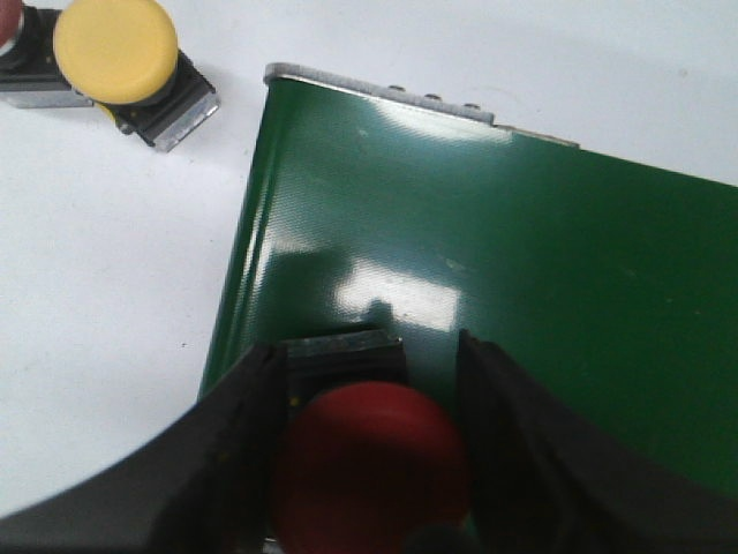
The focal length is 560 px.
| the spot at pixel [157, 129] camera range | 23 centimeters |
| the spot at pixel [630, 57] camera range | 28 centimeters |
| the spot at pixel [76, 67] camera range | 18 centimeters |
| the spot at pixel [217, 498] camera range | 8 centimeters |
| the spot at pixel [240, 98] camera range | 26 centimeters |
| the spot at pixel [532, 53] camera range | 28 centimeters |
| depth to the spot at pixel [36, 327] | 25 centimeters |
